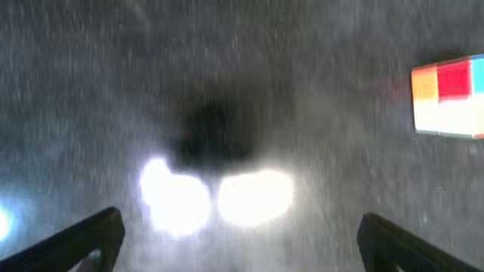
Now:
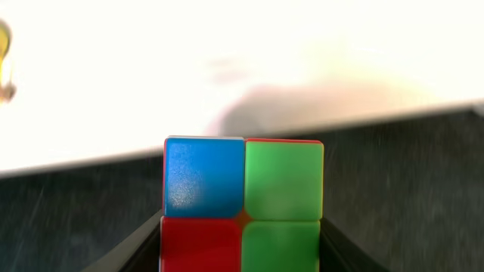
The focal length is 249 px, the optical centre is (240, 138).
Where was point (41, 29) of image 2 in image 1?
out of view
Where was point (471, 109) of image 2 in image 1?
out of view
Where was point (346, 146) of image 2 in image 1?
out of view
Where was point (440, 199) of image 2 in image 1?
out of view
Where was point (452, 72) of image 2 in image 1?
out of view
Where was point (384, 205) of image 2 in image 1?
out of view
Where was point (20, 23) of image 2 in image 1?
out of view
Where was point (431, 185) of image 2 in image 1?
out of view
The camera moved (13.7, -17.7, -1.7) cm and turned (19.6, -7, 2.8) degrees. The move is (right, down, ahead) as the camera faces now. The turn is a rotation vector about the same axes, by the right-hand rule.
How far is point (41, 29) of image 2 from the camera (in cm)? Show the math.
In image 1: out of view, so can't triangulate
Depth by eye ≈ 19.7 cm
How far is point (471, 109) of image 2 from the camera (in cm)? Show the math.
In image 1: out of view, so can't triangulate
Depth by eye ≈ 27.0 cm
